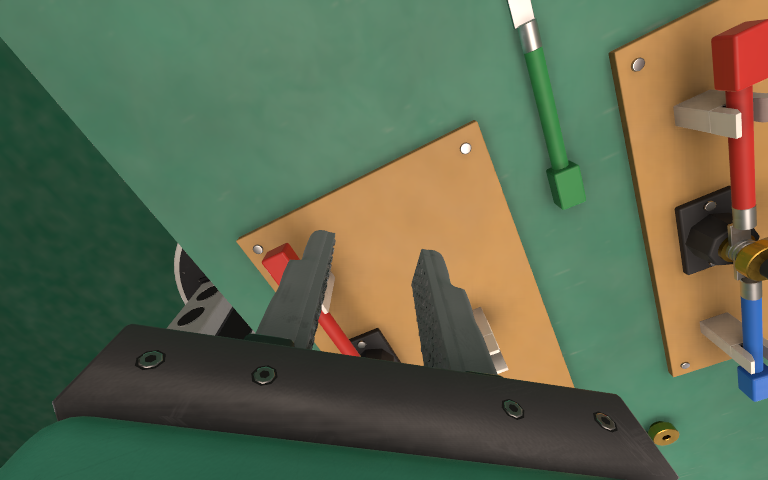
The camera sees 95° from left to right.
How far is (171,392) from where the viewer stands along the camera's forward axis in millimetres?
60

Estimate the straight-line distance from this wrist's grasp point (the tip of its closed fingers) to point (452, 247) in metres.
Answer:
0.157

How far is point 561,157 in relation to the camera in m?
0.270

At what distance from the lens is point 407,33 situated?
0.796 ft

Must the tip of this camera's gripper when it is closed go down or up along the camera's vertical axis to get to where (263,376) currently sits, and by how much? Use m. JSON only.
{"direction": "down", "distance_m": 0.017}

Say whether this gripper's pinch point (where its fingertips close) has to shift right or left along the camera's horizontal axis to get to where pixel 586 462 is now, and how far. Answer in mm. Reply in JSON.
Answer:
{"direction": "right", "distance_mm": 42}

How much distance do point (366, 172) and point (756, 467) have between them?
2.148 feet

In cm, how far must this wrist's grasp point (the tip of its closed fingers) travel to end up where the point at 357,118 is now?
14.4

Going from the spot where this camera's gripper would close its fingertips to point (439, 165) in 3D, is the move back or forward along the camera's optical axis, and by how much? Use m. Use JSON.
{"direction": "forward", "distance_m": 0.111}

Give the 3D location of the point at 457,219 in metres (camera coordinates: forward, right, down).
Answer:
(0.296, 0.062, -0.017)

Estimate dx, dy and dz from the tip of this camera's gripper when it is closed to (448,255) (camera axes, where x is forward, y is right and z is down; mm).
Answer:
(147, 61, 5)

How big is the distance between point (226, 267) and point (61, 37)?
7.80 inches

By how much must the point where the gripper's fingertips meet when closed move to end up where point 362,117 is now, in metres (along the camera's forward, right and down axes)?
(0.102, -0.012, -0.102)

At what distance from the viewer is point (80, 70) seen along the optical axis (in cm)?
25.0

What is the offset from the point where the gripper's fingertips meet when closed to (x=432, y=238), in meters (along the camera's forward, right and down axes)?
(0.139, 0.046, -0.010)

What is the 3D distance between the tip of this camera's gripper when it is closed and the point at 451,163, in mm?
142

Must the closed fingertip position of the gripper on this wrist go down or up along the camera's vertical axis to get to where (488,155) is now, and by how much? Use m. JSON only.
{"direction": "up", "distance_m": 0.074}

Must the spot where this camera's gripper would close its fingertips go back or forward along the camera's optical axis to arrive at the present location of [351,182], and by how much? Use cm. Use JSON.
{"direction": "forward", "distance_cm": 11.9}

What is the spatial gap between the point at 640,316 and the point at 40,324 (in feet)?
6.427

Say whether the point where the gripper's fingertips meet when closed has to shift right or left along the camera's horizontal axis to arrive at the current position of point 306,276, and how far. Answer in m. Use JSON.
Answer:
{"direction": "left", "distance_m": 0.022}
